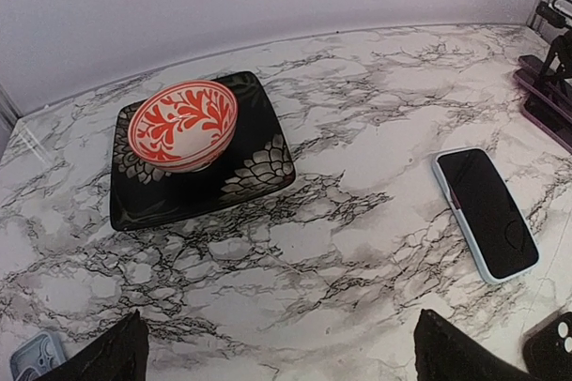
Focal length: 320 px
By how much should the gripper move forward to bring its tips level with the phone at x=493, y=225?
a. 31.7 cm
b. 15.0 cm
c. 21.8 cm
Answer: b
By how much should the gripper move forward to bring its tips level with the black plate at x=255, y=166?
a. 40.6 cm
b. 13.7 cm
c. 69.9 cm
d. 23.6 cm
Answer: d
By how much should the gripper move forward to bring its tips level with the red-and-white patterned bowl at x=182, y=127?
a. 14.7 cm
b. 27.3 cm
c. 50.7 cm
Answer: b
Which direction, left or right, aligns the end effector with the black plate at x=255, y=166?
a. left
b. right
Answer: a
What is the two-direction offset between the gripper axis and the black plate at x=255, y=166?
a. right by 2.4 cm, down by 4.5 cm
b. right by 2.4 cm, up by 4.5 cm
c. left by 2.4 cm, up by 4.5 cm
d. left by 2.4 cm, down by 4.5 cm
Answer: d
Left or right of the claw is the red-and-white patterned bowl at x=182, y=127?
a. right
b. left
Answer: b
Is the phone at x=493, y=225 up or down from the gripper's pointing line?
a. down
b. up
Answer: a
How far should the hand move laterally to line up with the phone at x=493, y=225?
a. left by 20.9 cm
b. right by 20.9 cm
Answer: b
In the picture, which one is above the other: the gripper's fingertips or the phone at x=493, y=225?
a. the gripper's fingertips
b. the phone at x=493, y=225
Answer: b
